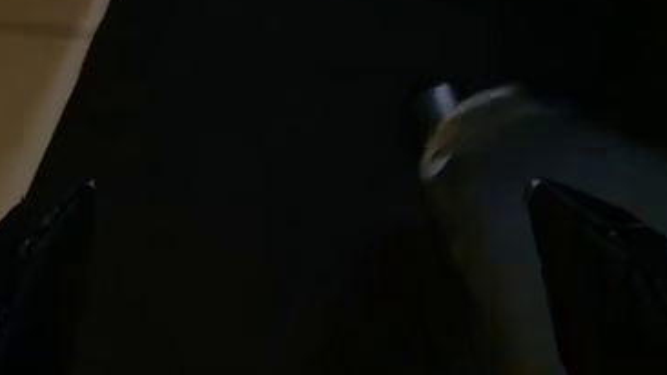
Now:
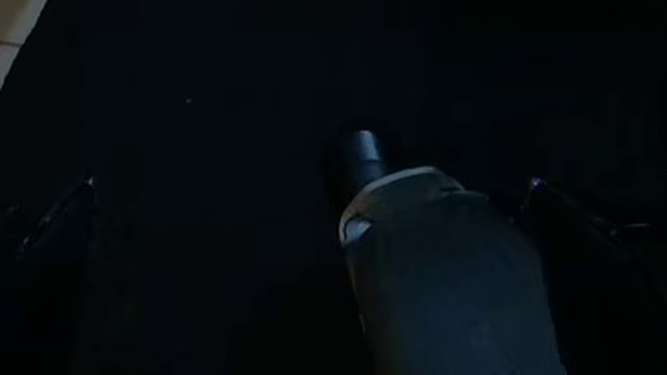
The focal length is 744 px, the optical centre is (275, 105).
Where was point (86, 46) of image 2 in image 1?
[155, 29]
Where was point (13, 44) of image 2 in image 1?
[85, 35]
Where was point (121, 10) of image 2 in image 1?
out of view
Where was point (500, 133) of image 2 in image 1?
[578, 81]
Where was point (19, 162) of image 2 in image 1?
[99, 148]
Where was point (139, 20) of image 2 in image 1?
out of view
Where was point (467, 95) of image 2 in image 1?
[541, 45]
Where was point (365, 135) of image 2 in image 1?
[438, 94]
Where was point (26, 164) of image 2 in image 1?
[106, 149]
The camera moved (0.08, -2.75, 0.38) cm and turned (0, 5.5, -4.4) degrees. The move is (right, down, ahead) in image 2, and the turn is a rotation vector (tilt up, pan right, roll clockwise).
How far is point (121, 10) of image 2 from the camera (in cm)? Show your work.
Same point in image 1: out of view, so can't triangulate
Estimated depth: about 64.8 cm
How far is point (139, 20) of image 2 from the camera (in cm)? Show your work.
Same point in image 1: out of view, so can't triangulate
Estimated depth: about 64.8 cm
